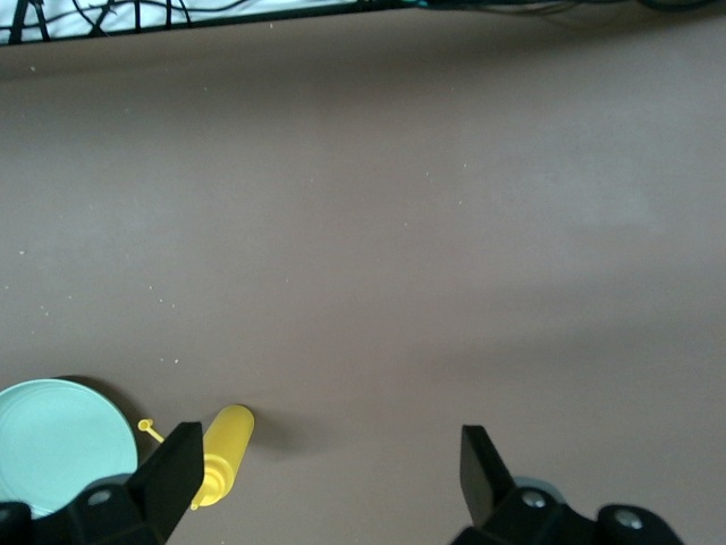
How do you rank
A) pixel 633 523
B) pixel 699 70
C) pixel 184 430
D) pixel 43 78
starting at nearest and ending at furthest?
1. pixel 633 523
2. pixel 184 430
3. pixel 43 78
4. pixel 699 70

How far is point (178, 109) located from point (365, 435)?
46.0 centimetres

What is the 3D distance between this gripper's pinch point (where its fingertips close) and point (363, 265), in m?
0.39

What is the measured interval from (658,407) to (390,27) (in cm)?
59.1

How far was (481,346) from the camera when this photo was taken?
21.81 inches

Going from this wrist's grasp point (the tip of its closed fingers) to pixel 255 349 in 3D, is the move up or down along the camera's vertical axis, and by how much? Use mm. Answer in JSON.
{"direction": "down", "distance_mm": 33}

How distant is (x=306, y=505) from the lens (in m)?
0.56

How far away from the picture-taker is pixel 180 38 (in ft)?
1.70

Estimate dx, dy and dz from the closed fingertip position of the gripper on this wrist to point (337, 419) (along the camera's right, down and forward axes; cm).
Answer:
(-2.5, 12.3, 38.7)

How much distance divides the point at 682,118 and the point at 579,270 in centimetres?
23.2

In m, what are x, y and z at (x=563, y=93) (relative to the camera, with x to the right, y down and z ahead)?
(0.245, -0.224, 0.540)

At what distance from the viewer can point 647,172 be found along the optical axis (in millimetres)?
551

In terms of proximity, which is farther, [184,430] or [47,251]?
[47,251]

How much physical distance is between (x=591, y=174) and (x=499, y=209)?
0.13m

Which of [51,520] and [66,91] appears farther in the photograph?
[66,91]

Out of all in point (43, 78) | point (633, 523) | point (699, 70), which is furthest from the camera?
point (699, 70)

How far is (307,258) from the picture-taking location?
53.8 cm

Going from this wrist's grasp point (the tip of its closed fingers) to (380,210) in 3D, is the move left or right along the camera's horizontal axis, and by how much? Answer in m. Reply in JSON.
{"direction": "right", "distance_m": 0.029}

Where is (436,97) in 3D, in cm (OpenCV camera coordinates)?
(8.6, -21.6, 53.4)

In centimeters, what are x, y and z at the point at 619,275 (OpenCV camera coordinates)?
(32.5, 0.1, 55.7)

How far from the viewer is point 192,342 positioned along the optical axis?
21.22 inches

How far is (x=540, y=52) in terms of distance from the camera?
1.759 feet

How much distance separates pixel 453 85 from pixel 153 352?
49.2 cm

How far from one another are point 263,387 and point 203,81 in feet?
1.24

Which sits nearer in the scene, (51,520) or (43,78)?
(51,520)

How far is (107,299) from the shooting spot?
1.744 feet

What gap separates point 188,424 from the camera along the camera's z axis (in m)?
0.14
